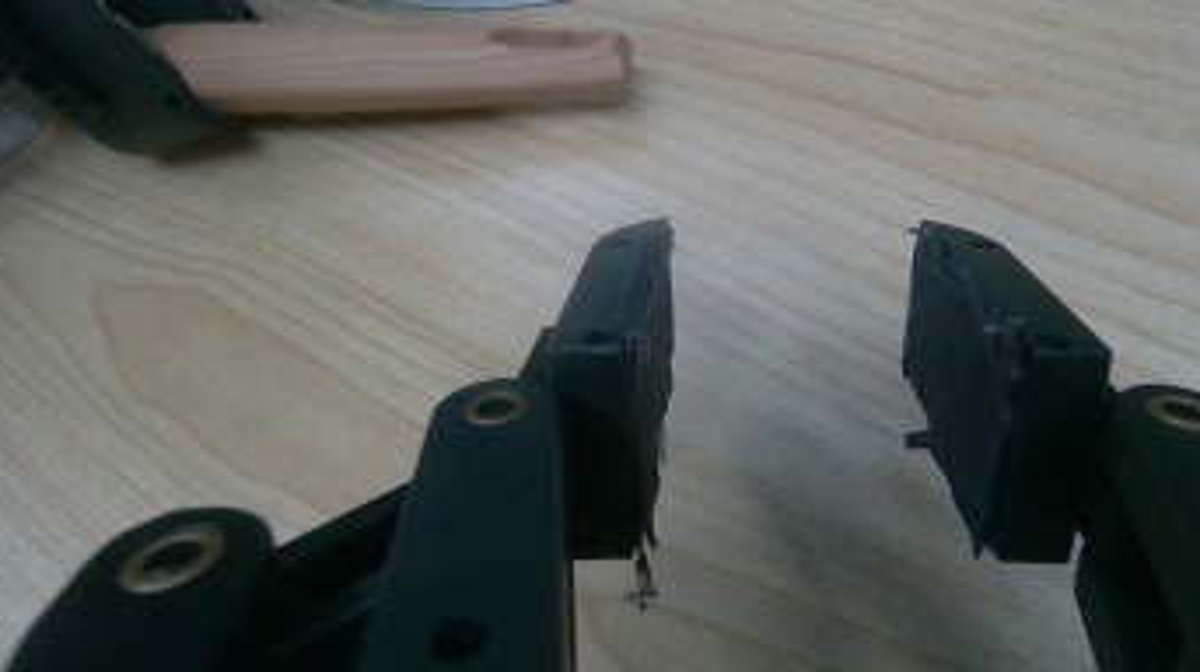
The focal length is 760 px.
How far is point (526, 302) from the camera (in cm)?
14.9
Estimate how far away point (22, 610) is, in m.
0.122
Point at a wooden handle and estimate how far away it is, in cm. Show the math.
Location: (260, 68)
Opposite edges: (180, 68), (631, 68)
Span in the image = 631 - 180 = 451 px
True span ~ 10.0 cm
Distance from the camera = focal length * true span / span in the image = 760 * 10.0 / 451 = 16.9 cm
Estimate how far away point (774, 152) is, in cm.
16.5
